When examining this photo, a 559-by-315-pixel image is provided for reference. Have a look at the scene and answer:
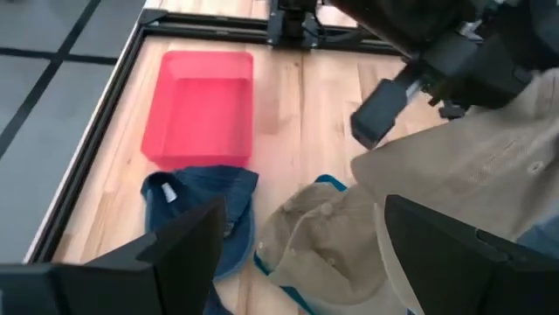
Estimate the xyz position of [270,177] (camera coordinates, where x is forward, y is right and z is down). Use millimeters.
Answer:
(535, -22, 32)

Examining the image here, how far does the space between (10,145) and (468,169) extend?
2.034m

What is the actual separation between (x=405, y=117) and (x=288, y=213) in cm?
38.1

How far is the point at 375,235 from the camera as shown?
13.81 inches

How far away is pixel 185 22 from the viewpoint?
718mm

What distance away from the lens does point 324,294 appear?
1.116 feet

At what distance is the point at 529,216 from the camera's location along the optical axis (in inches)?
6.23

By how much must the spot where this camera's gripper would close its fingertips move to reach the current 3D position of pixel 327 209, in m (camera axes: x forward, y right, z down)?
(0.262, 0.049, 0.046)

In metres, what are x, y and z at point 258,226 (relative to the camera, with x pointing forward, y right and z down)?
(0.488, -0.039, 0.114)

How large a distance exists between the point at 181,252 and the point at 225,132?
0.520m

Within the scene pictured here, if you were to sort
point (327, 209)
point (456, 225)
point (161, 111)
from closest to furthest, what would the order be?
point (456, 225), point (327, 209), point (161, 111)

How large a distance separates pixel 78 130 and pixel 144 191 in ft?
4.733

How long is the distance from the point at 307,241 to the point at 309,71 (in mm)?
448

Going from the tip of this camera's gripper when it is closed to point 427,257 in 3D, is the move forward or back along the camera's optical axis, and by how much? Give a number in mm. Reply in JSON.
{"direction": "back", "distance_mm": 29}

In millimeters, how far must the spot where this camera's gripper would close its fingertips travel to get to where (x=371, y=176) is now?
93

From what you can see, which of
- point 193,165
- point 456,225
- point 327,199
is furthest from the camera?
point 193,165

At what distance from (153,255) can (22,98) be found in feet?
7.226

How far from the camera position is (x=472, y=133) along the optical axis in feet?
0.543

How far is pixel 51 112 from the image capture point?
1602mm

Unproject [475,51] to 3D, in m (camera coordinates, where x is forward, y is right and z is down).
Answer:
(0.155, 0.108, -0.060)

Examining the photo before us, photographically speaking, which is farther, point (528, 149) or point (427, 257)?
point (528, 149)

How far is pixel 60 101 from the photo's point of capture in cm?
164.0

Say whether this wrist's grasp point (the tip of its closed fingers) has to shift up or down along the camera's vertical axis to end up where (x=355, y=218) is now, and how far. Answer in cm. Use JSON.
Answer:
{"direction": "down", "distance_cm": 5.5}

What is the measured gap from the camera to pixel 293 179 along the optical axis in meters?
0.535

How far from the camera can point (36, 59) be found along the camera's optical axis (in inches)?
70.70

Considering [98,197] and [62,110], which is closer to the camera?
[98,197]

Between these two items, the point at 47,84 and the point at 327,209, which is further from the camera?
the point at 47,84
